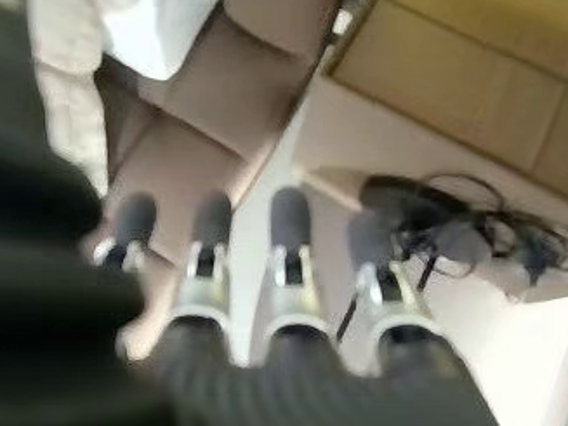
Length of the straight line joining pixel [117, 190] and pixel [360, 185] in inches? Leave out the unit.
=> 14.1
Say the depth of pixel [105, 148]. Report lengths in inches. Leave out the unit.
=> 31.2
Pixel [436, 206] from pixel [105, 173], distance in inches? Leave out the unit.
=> 18.4
